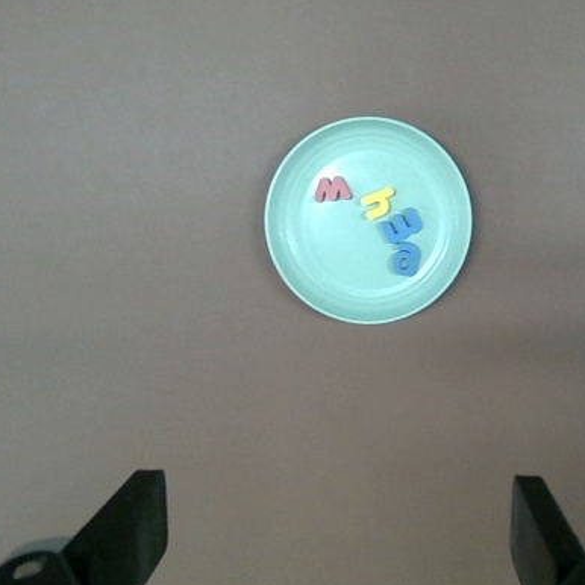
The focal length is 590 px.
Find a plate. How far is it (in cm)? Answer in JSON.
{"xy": [367, 203], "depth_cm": 58.3}
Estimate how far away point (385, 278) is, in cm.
59.6
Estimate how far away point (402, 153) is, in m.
0.575
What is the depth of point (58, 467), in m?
0.640
